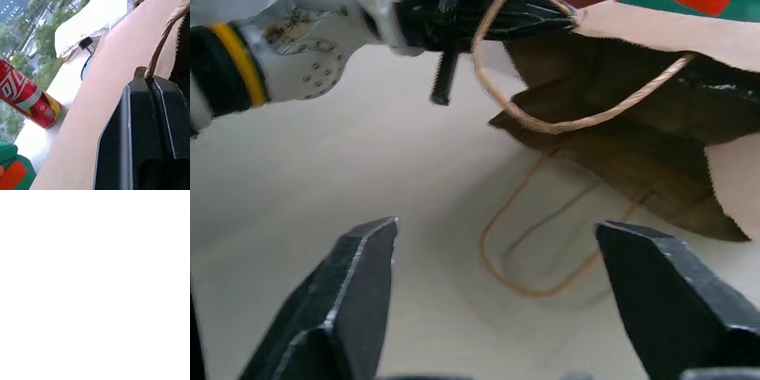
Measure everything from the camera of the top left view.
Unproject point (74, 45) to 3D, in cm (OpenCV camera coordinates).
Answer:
(-4.8, -11.7, 62.5)

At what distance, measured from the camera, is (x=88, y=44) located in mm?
582

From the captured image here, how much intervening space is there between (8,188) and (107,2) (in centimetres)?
42.2

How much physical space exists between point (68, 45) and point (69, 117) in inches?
18.21

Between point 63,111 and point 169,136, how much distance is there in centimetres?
45.5

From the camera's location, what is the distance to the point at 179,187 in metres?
0.062

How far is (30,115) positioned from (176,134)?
446mm

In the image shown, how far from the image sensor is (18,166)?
32.9 centimetres

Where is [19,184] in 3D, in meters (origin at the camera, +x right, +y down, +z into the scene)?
(-0.081, 0.097, 0.308)

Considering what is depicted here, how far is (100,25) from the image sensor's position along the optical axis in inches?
21.80

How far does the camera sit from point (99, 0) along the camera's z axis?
0.603 metres

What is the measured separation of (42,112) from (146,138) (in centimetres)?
44.0

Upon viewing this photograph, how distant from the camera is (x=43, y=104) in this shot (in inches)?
19.25

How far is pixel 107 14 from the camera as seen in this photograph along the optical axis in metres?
0.554

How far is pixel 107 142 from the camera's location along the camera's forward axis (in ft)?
0.219

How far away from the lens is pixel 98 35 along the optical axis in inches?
22.36

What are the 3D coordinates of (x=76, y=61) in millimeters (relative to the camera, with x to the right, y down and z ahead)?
(-44, -79, 639)
